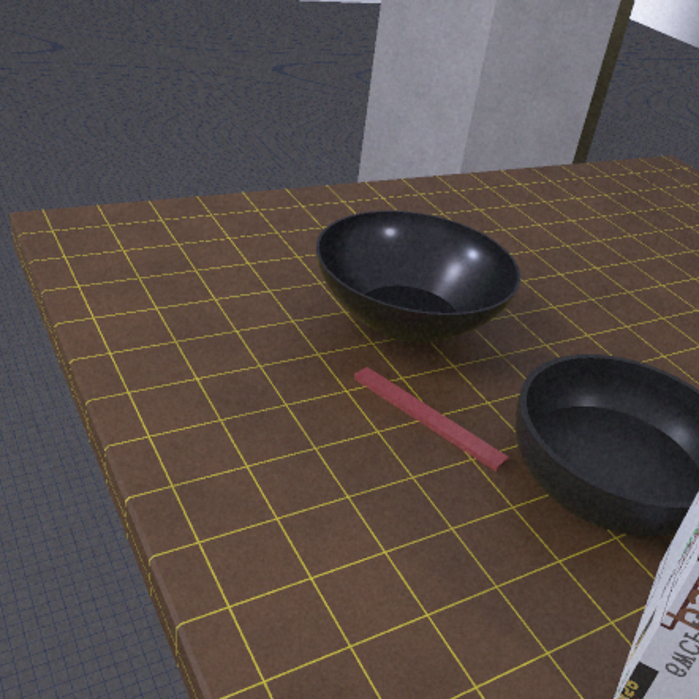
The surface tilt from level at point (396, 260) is 45°.
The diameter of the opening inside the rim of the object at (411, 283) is 0.123 meters.
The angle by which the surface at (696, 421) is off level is 78°.
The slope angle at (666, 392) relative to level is 83°.
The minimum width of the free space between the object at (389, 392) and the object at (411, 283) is 0.024 meters.
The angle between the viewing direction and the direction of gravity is 55°.
